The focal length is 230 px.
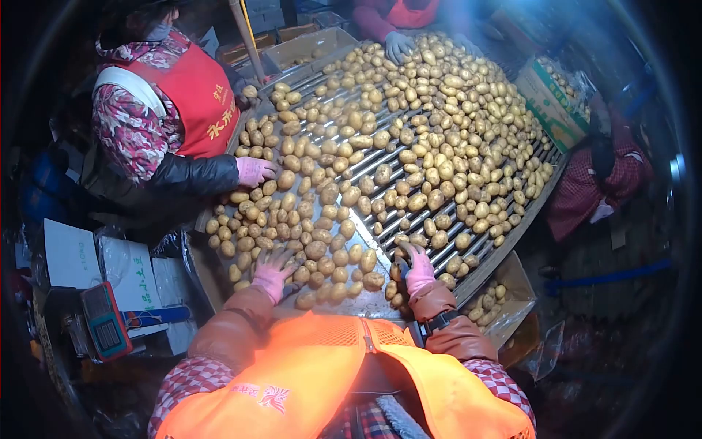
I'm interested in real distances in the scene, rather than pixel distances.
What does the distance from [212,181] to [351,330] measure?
18.74 inches

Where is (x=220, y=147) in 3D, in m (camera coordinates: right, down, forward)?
(-0.383, -0.201, 0.604)

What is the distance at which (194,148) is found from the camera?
0.517m

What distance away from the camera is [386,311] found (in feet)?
1.905

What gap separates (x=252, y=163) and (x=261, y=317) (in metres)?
0.404

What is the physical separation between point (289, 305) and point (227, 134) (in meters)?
0.552

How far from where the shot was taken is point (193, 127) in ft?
1.503

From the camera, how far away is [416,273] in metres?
0.507

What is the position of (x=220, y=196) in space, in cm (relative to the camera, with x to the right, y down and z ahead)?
(-38.2, -4.7, 62.2)

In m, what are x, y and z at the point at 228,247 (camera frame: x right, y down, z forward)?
(-0.333, 0.102, 0.587)

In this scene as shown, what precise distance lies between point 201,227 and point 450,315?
72.4 centimetres

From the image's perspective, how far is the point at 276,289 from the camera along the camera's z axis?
0.531 m

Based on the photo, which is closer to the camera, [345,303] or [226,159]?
[226,159]

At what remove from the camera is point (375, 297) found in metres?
0.589

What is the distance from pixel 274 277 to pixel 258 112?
60.0cm

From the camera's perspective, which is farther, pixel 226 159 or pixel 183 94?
pixel 226 159

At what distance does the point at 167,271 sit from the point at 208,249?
31.5 centimetres

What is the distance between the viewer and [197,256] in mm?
690

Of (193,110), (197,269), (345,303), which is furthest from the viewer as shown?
(197,269)

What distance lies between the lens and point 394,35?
2.192ft

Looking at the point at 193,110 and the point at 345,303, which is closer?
the point at 193,110

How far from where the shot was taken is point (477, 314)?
0.640 m

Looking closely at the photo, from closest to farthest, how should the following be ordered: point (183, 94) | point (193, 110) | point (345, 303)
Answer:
point (183, 94)
point (193, 110)
point (345, 303)
